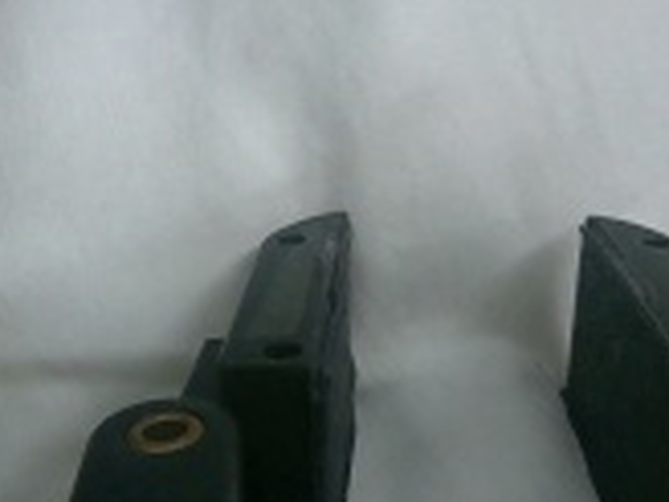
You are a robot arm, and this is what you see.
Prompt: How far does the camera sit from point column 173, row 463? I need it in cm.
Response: Its depth is about 6.9 cm.

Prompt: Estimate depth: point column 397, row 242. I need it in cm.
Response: Point column 397, row 242 sits about 13.1 cm away.

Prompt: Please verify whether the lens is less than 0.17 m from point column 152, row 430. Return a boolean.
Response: True

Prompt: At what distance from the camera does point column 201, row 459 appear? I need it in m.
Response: Close to 0.069 m.

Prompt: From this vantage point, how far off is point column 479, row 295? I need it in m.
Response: The depth is 0.131 m.

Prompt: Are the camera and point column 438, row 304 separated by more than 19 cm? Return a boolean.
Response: False

